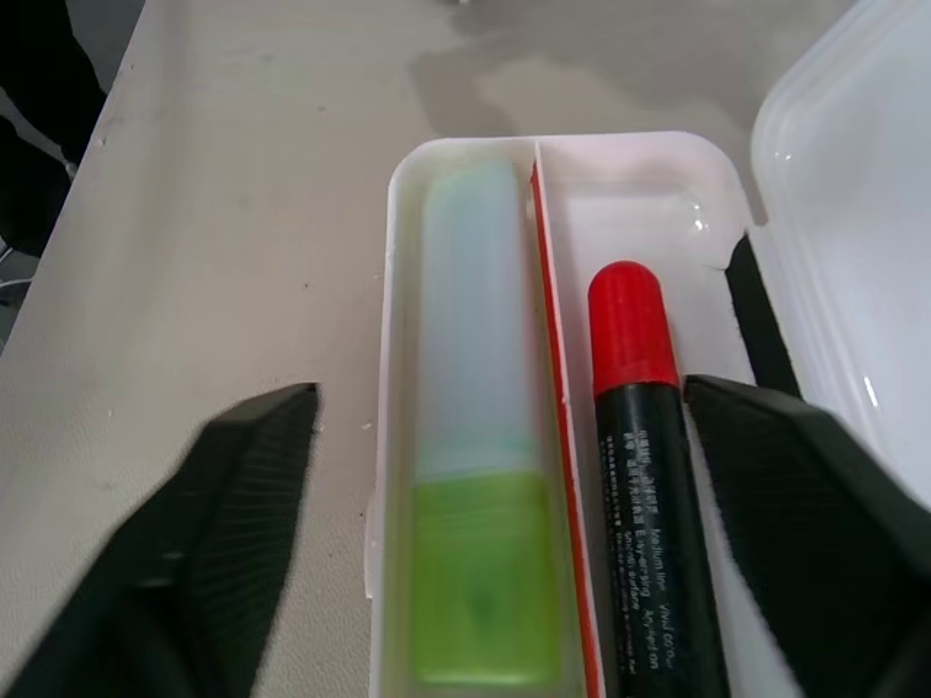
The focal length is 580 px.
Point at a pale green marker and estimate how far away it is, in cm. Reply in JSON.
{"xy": [486, 595], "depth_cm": 9.8}
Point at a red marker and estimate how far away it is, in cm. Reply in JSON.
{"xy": [671, 658], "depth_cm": 9.3}
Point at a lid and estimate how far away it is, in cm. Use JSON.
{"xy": [848, 323], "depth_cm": 10.9}
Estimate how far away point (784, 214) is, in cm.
12.4
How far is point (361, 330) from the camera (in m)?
0.138
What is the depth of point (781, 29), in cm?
18.0
